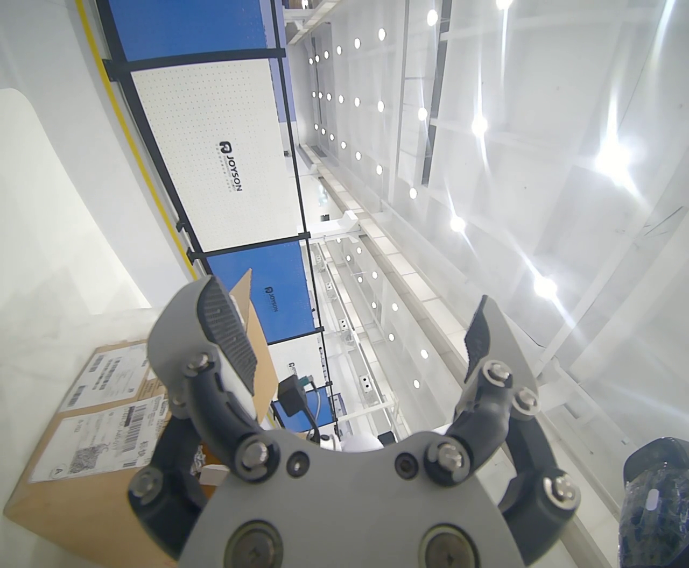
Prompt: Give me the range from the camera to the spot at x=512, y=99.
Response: Roughly 403.6 cm.

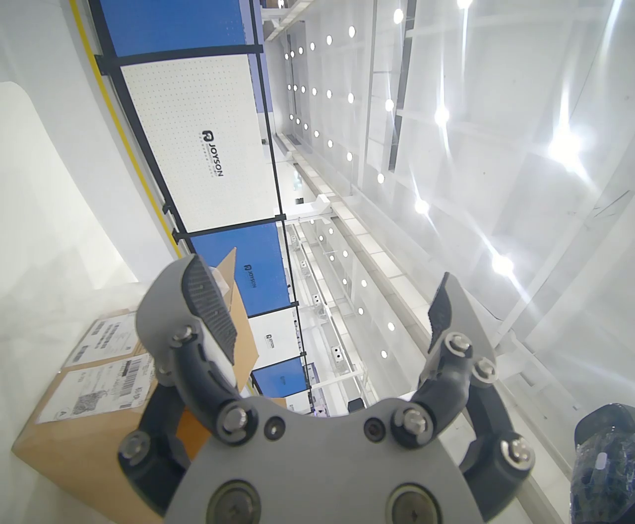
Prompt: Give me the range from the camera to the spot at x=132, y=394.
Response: Roughly 25.0 cm.

